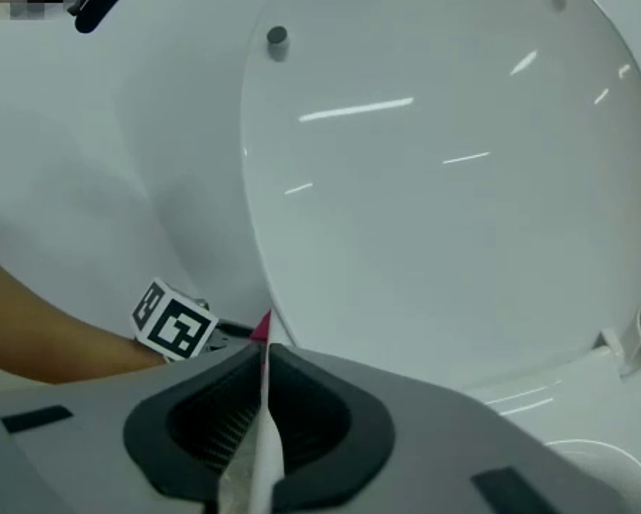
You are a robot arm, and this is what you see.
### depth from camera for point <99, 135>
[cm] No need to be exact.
roughly 35 centimeters

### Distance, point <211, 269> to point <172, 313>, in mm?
roughly 451 millimeters

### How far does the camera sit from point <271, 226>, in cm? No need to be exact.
roughly 15 centimeters

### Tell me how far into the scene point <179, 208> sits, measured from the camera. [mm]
roughly 517 millimeters

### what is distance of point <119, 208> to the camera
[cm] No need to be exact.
roughly 41 centimeters

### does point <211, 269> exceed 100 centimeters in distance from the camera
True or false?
false

